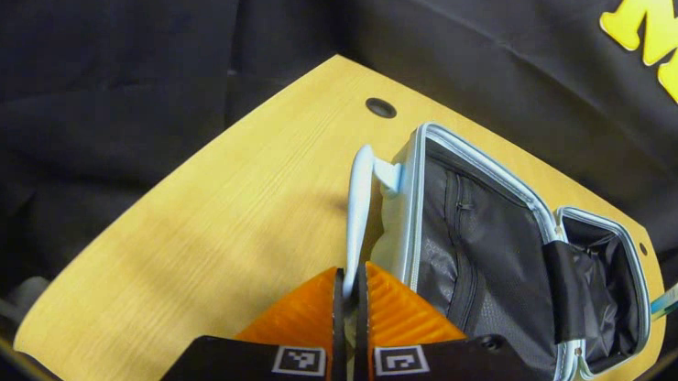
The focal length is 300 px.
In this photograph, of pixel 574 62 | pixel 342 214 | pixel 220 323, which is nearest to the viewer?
pixel 220 323

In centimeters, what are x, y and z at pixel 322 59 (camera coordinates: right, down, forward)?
(-4.1, -32.0, 57.4)

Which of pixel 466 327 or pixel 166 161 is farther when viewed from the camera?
pixel 166 161

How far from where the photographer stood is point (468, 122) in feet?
1.797

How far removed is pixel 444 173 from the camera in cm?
29.1

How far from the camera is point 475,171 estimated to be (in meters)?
0.291

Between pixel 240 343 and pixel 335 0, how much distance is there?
2.019 feet

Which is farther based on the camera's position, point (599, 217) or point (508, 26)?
point (508, 26)

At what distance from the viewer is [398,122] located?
44.0cm

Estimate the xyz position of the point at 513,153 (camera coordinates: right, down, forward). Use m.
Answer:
(0.363, -0.077, 0.529)

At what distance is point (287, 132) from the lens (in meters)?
0.333

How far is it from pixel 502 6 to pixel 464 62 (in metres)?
0.155

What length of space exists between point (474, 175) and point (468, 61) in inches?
13.26

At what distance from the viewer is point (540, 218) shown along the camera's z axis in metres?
0.284

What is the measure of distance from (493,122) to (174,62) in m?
0.704

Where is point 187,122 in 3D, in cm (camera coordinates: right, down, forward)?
(-36.8, -17.2, 62.0)

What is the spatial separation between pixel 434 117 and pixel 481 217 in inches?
11.79

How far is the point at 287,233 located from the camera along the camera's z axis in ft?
0.791

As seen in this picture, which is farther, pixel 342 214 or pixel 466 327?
pixel 342 214

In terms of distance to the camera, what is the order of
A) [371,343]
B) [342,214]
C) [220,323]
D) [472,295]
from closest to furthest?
[371,343] < [220,323] < [472,295] < [342,214]

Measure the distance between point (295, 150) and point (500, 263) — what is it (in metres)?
0.247

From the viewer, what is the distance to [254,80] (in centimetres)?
63.4

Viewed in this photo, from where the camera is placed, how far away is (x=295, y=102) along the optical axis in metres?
0.382
